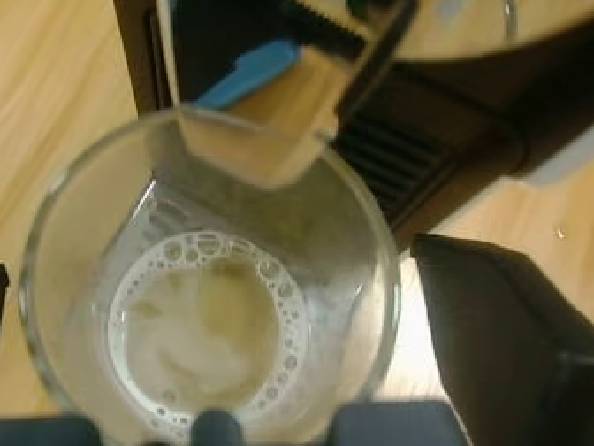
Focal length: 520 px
- The surface at column 570, row 38 closer than 5cm to the lens? Yes or no?
- No.
- Looking at this photo, would you say the surface at column 570, row 349 is nearer to the camera than the surface at column 481, row 158? Yes or no?
- Yes.
- Any idea how far the surface at column 117, row 154 is from the surface at column 446, row 158?
- About 6.5cm.
- Determine whether the surface at column 117, row 154 or the surface at column 2, row 107 is closer to the camera.
- The surface at column 117, row 154.
- Let me know the depth of the surface at column 446, row 158.
- About 11.3cm.
- I want to know how far the surface at column 370, row 372 is from the camera.
- About 10.2cm.
